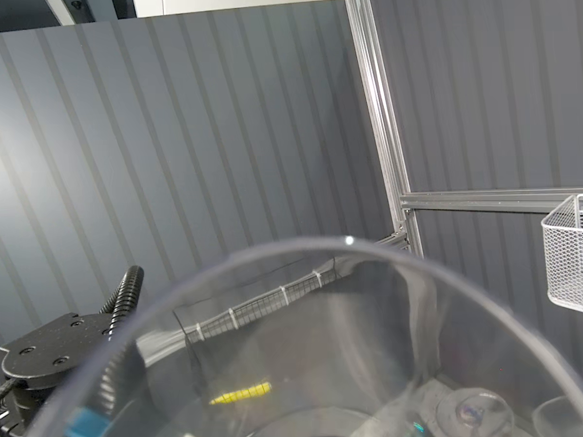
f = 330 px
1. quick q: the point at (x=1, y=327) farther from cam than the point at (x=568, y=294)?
Yes.
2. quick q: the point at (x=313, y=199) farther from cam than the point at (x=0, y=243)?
Yes.
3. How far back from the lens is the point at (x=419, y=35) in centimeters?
66.6 centimetres.
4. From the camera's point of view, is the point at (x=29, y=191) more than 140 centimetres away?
No.
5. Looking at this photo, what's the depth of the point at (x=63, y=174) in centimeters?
62.9 centimetres.
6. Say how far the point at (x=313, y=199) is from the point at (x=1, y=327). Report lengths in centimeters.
61.4 centimetres.
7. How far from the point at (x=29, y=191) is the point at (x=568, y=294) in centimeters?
84.6 centimetres.
